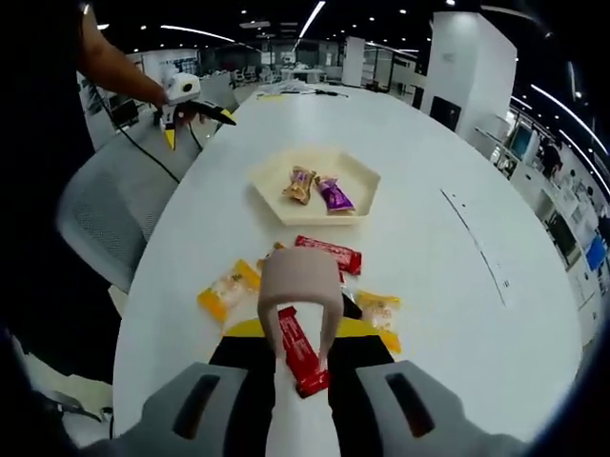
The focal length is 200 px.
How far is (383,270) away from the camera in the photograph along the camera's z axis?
24.3 centimetres

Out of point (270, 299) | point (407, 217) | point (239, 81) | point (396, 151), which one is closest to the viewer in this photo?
point (270, 299)

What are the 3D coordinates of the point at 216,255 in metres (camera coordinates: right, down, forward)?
(-0.114, 0.033, 0.251)

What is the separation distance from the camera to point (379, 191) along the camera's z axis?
35.7cm

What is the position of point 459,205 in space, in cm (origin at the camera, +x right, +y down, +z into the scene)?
(35.4, -5.8, 35.0)

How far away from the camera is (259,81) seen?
5538 mm

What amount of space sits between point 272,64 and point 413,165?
23.709ft

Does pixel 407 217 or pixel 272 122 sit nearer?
pixel 407 217

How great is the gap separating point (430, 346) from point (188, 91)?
617 millimetres

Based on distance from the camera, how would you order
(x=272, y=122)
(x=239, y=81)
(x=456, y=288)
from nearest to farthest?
(x=456, y=288) < (x=272, y=122) < (x=239, y=81)

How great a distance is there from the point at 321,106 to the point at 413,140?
456 millimetres

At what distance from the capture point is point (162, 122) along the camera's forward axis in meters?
0.33

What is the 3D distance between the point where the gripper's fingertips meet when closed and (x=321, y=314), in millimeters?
85

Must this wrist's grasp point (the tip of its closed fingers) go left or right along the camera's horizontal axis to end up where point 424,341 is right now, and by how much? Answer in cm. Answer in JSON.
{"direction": "right", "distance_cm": 13.0}

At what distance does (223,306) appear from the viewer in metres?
0.19

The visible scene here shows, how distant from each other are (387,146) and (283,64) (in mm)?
6971

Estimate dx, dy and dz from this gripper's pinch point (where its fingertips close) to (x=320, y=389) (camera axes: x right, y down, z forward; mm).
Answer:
(6, 91, 15)

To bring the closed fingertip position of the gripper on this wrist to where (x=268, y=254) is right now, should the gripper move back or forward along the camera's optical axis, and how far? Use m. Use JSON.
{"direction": "forward", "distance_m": 0.117}

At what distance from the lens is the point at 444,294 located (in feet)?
0.71

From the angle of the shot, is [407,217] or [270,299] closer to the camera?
[270,299]

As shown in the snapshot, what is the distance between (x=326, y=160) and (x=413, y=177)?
0.21m

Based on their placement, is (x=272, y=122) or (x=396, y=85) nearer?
(x=272, y=122)

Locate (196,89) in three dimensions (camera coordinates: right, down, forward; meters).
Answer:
(-0.240, -0.323, 0.327)

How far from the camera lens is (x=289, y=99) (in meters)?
0.89

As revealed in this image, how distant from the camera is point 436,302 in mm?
209

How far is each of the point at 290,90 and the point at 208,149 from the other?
0.88 m

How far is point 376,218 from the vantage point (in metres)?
0.31
